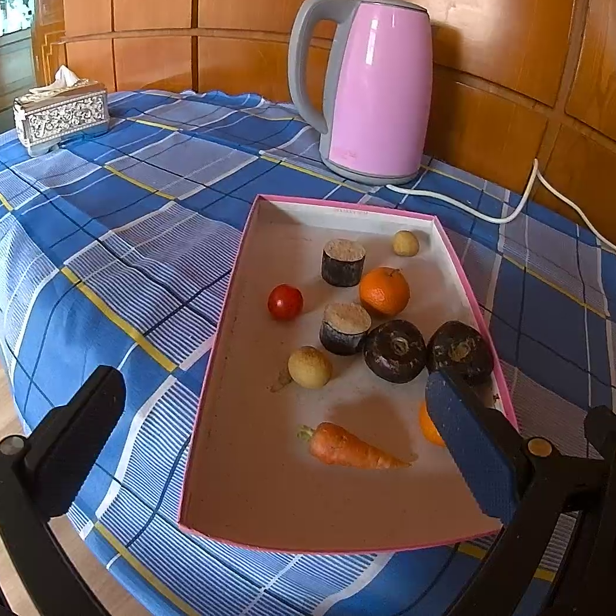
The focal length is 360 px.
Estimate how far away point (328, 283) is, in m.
0.293
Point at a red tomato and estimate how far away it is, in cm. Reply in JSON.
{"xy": [285, 301], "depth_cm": 25.0}
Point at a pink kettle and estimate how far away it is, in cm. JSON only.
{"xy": [377, 89], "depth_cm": 37.2}
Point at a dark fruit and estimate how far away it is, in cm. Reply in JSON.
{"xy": [393, 349], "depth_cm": 21.7}
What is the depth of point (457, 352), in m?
0.210
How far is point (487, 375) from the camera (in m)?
0.200
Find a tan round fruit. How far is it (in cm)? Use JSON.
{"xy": [311, 370], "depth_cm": 20.6}
